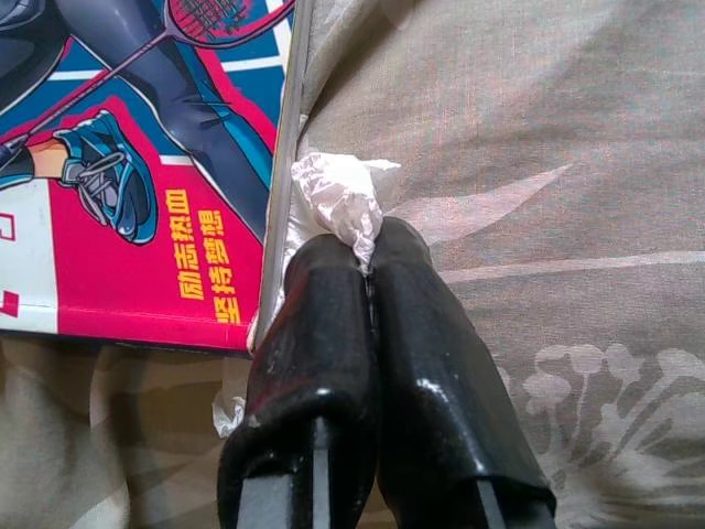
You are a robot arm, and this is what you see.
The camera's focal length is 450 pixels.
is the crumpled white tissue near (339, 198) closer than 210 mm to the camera yes
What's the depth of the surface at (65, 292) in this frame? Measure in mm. 116 mm
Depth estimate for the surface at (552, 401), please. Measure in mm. 104 mm
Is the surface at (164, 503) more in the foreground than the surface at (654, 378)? no
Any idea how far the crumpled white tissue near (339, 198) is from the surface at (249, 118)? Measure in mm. 32 mm
